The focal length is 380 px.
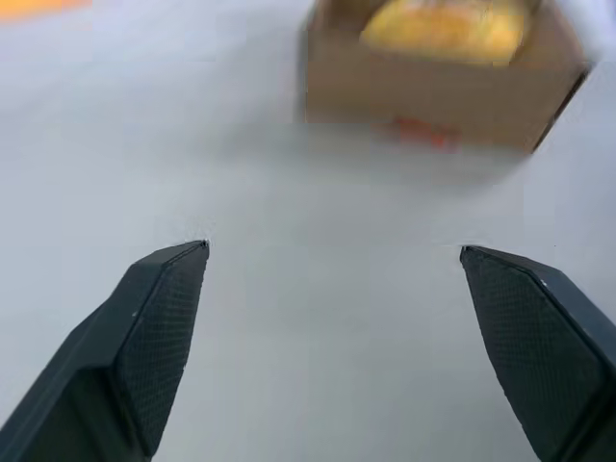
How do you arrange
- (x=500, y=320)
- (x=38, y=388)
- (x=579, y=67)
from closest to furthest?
(x=38, y=388) < (x=500, y=320) < (x=579, y=67)

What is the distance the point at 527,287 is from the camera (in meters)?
0.07

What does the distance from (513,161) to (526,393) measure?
0.21 meters

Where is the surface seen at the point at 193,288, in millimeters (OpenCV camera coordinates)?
(-28, 14, 93)

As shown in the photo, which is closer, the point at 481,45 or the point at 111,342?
the point at 111,342

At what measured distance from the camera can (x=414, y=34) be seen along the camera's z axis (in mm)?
244

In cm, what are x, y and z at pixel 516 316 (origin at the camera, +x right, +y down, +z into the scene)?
(4.2, 1.7, 7.6)

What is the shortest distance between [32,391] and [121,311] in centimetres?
1.6

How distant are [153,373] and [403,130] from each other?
236 millimetres

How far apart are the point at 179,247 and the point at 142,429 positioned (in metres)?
0.04

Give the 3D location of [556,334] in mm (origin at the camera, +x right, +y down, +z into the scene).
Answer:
(43, 18, 64)

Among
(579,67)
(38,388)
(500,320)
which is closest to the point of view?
(38,388)

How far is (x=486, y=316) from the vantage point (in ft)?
0.29

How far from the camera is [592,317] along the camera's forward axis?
6.3 cm

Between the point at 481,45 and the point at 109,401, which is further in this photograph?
the point at 481,45

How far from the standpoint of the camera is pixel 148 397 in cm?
6.5

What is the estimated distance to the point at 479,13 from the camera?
255 millimetres

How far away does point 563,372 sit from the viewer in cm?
6.3

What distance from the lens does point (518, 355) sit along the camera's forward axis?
0.07 meters

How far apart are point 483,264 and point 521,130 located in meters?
0.19

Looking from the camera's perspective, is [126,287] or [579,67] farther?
[579,67]

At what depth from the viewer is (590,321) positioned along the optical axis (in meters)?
0.06

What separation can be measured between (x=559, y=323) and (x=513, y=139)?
0.22 metres
